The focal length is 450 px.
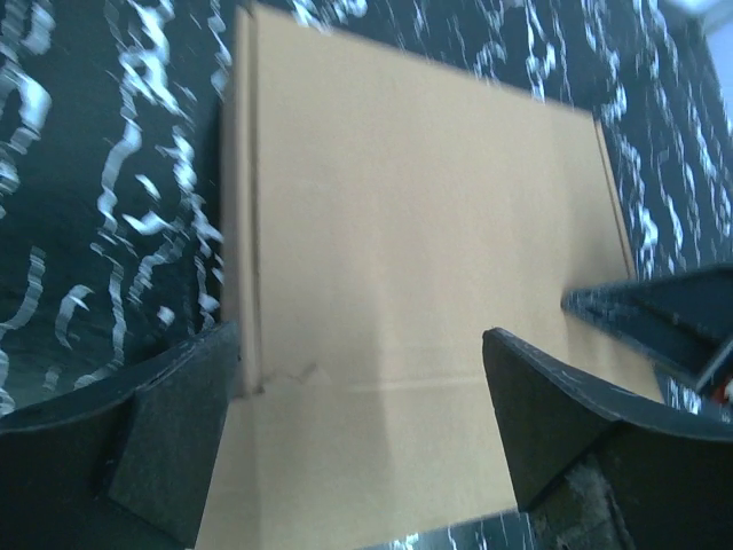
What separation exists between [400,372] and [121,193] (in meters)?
0.16

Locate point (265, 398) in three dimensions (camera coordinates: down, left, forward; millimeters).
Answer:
(44, 38, 166)

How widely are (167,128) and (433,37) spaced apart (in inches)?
9.08

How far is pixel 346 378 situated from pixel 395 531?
0.06 meters

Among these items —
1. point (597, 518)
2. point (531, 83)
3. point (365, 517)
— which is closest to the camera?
point (597, 518)

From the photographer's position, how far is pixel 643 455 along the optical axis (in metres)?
0.07

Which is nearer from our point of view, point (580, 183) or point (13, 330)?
point (13, 330)

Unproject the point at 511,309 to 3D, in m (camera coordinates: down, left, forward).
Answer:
(0.016, -0.077, 0.240)

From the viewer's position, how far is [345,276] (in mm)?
197

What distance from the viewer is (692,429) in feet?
0.21

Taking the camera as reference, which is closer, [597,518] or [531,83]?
[597,518]

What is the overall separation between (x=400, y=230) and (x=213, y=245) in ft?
0.32

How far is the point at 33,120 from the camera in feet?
0.69

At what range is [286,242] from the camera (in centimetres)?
18.8

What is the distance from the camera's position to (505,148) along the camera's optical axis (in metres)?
0.27

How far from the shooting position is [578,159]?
30.4cm

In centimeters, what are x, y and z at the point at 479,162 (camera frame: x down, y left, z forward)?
(-6.7, -6.4, 25.6)

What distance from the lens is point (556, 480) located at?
0.296 feet

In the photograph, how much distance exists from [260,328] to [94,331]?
86mm

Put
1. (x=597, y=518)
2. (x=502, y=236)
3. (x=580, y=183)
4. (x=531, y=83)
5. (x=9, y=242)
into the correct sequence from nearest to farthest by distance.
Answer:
(x=597, y=518), (x=9, y=242), (x=502, y=236), (x=580, y=183), (x=531, y=83)

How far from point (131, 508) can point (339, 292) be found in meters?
0.13

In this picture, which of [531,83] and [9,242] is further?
[531,83]

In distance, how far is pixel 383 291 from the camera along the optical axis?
0.20m
